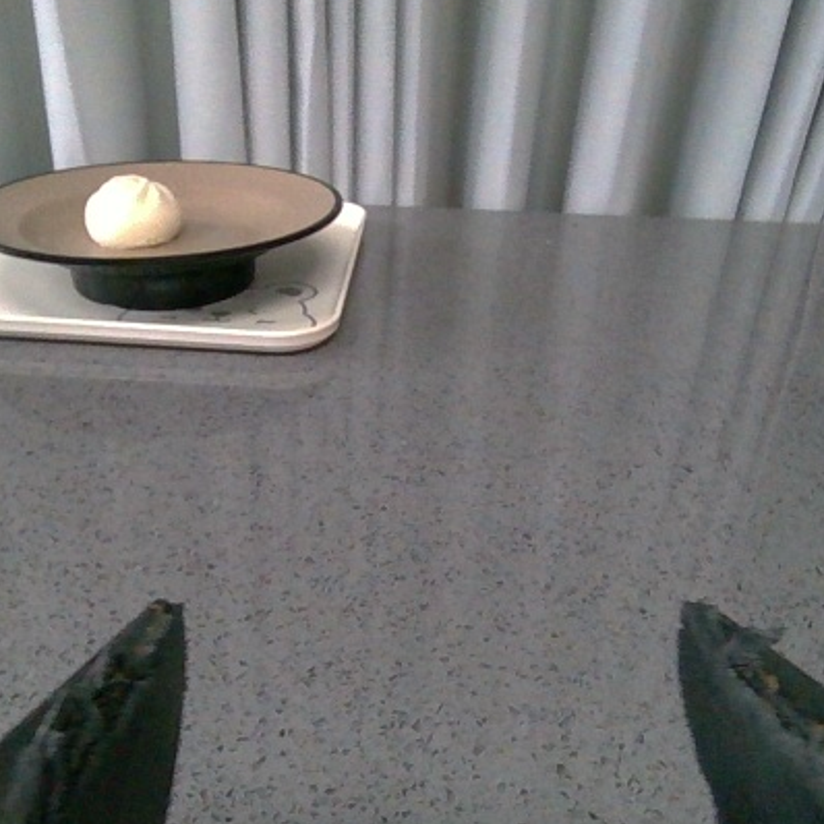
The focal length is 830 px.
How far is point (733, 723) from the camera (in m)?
0.089
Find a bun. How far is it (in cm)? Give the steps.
Position in the image: (135, 210)
Edge pixels: (85, 212), (181, 212)
Size in the image = 181 - 85 = 96 px
True size: about 5.7 cm
Distance from the camera = focal length * true size / size in the image = 830 * 5.7 / 96 = 49.3 cm
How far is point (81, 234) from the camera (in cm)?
51.8
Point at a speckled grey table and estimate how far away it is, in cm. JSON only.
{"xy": [514, 454], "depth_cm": 35.8}
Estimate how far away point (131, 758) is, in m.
0.082
